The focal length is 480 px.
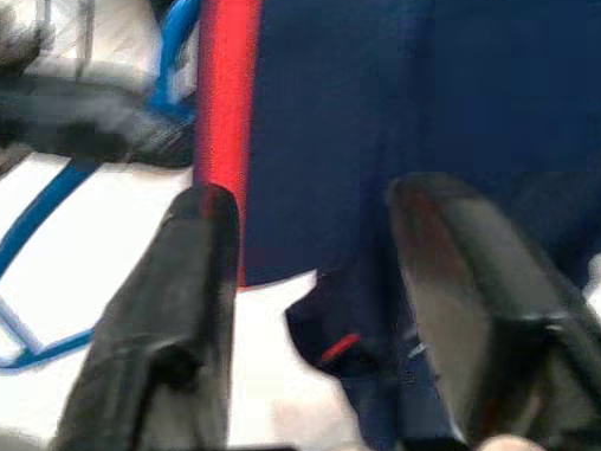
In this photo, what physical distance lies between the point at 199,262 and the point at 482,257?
1.54 inches

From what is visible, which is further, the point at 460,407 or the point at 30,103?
the point at 30,103

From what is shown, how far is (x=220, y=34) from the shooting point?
0.431 feet

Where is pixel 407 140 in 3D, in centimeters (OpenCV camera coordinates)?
(3.3, -2.6, 14.8)

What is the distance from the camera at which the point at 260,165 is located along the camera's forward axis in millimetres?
148

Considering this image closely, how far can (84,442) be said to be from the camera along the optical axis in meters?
0.062

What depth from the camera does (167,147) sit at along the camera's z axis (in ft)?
0.477

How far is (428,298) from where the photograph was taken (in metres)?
0.080

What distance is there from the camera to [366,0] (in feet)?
0.429

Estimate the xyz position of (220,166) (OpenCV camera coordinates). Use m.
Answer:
(-0.025, -0.018, 0.149)

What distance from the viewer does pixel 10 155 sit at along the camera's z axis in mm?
148

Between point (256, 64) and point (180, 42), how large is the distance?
0.095ft

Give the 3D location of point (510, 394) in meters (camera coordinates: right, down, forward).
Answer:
(0.029, 0.023, 0.067)

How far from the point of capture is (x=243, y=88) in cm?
13.8

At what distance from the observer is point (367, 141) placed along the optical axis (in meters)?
0.146

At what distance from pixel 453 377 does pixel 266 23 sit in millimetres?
102

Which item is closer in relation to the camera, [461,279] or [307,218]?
[461,279]

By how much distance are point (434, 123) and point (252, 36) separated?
0.060m

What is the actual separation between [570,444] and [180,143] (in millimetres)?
123

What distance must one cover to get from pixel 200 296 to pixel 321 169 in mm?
92
